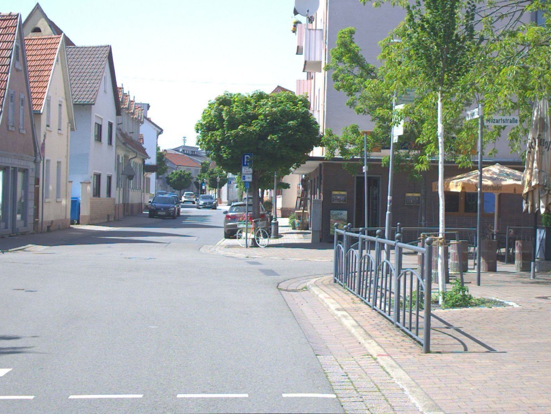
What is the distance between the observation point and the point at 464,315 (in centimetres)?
1418

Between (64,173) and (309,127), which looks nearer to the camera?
(309,127)

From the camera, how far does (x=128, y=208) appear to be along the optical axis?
68.2 meters

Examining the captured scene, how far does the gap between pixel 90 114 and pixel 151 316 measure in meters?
43.5

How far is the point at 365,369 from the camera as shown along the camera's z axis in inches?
399

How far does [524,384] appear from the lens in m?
9.07

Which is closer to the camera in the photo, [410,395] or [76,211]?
[410,395]

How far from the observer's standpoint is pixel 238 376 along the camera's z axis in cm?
952

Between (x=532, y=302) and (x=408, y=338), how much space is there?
4.32 meters

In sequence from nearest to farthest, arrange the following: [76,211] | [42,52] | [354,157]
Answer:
1. [354,157]
2. [42,52]
3. [76,211]

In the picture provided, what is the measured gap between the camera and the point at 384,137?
34.1 meters

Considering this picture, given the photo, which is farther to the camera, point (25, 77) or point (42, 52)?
point (42, 52)

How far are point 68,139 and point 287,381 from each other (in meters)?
40.1

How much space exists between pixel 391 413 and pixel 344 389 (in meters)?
0.98

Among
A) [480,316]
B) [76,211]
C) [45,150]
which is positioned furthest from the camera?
[76,211]

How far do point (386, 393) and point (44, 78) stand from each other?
38.8m

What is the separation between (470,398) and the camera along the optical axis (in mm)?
8453

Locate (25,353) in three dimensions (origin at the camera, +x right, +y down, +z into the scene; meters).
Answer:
(-2.38, 1.38, 11.25)

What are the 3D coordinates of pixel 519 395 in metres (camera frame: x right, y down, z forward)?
(1.76, 1.35, 8.53)

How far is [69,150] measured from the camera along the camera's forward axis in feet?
159

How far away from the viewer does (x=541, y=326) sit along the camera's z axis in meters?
12.9

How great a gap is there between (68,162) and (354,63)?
1467 cm

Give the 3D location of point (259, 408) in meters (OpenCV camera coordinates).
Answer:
(-0.11, 1.37, 8.11)
